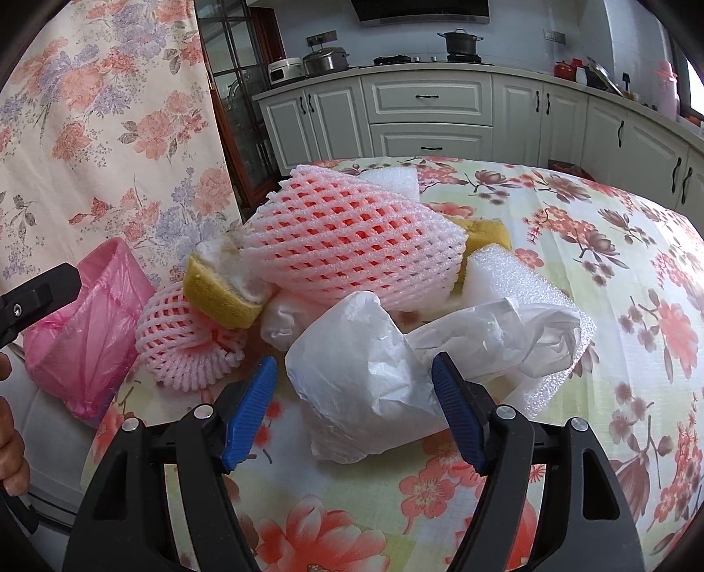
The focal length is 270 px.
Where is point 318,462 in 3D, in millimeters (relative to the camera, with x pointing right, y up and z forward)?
(-20, -97, 131)

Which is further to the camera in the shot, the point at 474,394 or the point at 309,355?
the point at 309,355

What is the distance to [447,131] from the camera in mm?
1280

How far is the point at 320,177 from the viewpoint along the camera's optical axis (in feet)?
0.45

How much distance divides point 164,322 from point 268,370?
94mm

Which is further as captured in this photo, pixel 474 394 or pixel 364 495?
pixel 364 495

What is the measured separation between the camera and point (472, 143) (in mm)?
1273

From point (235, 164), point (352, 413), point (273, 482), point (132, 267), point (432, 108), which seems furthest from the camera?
point (235, 164)

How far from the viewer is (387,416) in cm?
9.9

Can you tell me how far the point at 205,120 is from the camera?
1.613 feet

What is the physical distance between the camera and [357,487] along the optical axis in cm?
11.7

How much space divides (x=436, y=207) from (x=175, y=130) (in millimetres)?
574

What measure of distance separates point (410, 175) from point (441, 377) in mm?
160

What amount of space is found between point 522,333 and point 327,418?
3.33 inches

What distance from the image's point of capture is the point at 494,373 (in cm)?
9.2

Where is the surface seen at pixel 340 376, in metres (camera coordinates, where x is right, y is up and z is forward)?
(-0.005, -0.033, 0.102)

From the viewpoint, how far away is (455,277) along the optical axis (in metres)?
0.15

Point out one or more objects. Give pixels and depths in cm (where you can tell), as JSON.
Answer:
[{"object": "yellow sponge", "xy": [220, 295], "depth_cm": 13.3}, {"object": "crumpled white plastic bag", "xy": [370, 383], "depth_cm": 9.9}, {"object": "large pink foam net", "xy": [352, 247]}]
